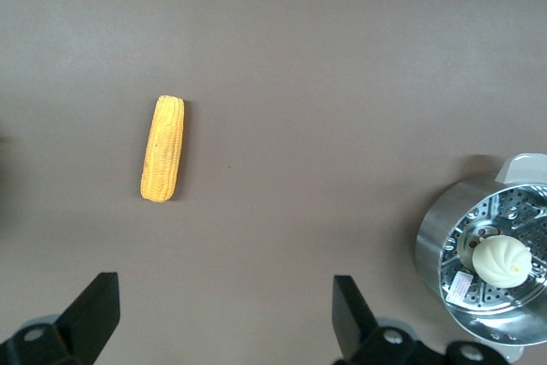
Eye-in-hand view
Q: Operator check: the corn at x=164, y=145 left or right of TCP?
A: left
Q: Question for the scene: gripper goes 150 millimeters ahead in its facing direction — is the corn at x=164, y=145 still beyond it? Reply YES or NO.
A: YES.
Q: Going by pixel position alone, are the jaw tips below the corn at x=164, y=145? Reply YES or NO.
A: YES.
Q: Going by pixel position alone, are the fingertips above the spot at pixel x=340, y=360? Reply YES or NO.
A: YES.
